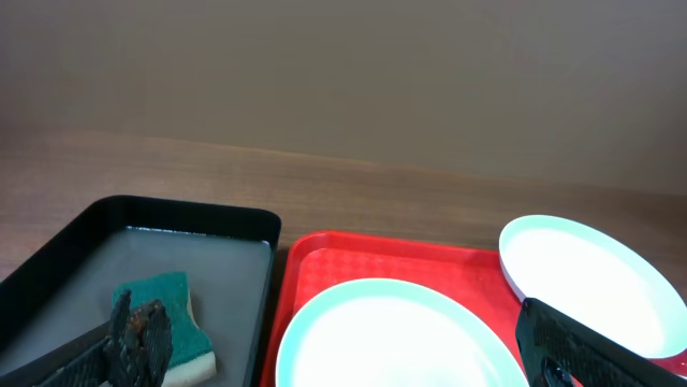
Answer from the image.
the 3d offset from hand to the sponge in hand frame
A) left by 0.098 metres, up by 0.127 metres, forward by 0.079 metres
B) right by 0.098 metres, down by 0.127 metres, forward by 0.079 metres
C) left by 0.098 metres, down by 0.127 metres, forward by 0.079 metres
D) right by 0.098 metres, up by 0.127 metres, forward by 0.079 metres
C
How far is the red tray at (335, 258) displaced sideways from the gripper fingers?
left by 0.010 metres
my fingertips and the plate at (380, 333): how far apart?
A) 0.453 metres
B) 0.218 metres
B
how far r the fingers from the wet tray at (136, 238)
A) 1.479 metres
B) 0.155 metres
C) 0.697 metres
D) 0.328 metres
D
What forward advance puts the fingertips level with the red tray at (335, 258)?
A) 0.393 metres
B) 0.234 metres
C) 0.139 metres
B
